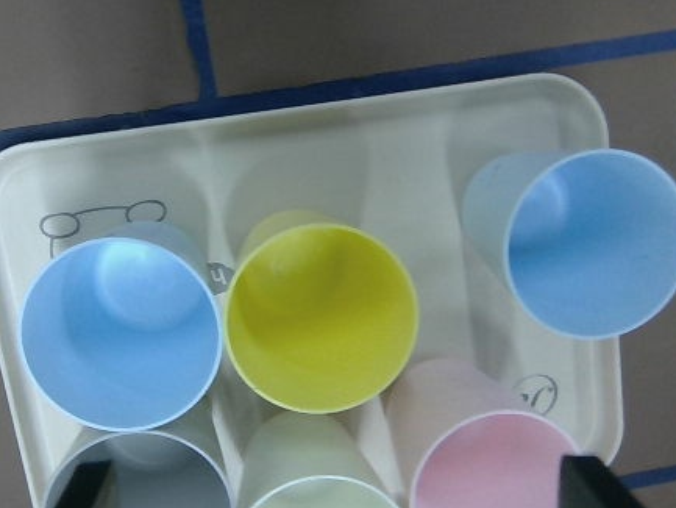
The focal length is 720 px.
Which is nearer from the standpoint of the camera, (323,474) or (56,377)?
(56,377)

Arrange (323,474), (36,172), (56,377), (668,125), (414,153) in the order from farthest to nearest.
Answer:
(668,125)
(414,153)
(36,172)
(323,474)
(56,377)

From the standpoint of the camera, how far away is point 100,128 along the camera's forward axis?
326 millimetres

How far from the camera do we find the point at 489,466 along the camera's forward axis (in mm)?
331

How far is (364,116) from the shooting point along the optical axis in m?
0.340

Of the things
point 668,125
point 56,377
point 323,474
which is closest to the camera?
point 56,377

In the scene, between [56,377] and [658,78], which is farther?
[658,78]

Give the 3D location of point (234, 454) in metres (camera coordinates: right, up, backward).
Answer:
(-0.051, -0.098, -0.359)

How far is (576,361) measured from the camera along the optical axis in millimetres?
393

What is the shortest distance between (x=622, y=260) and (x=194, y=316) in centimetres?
19.0

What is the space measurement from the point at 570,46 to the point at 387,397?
19.4 centimetres

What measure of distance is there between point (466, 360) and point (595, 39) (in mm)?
171

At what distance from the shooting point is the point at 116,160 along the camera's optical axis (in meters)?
0.327

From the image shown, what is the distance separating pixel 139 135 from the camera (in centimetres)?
32.6

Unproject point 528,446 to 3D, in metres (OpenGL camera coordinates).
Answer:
(0.082, -0.083, -0.326)

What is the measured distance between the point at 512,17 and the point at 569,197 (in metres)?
0.089

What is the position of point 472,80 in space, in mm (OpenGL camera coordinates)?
(64, 83, -348)

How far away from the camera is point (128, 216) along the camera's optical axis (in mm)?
334

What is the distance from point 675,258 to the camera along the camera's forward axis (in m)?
0.298

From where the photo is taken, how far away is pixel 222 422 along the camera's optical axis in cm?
35.5

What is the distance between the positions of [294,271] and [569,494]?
0.208 m

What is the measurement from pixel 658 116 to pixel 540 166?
0.390 feet

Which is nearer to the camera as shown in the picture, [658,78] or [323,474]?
[323,474]
